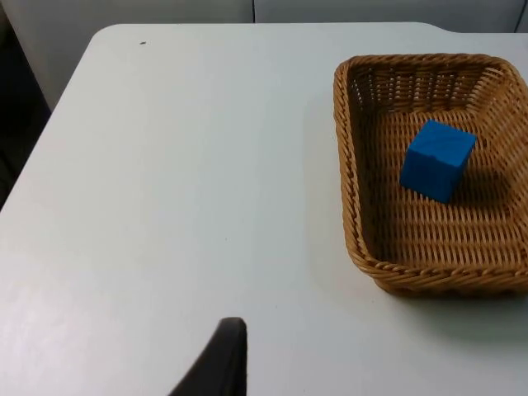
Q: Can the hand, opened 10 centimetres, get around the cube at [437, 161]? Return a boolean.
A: True
